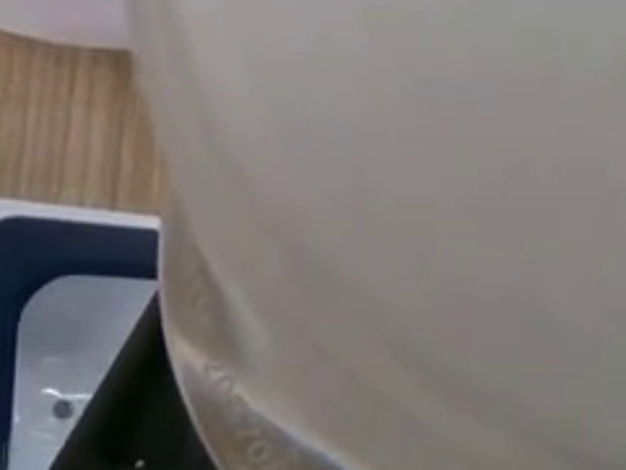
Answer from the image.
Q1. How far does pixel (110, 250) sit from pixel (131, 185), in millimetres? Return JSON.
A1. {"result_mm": 68}

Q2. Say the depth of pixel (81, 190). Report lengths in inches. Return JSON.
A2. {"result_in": 10}

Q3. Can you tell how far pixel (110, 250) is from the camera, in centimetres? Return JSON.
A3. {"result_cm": 20}

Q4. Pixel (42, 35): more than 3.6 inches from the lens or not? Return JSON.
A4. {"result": true}

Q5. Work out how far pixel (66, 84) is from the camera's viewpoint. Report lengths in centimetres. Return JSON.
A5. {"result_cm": 25}

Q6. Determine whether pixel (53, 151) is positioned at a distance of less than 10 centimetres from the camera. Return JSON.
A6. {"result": false}

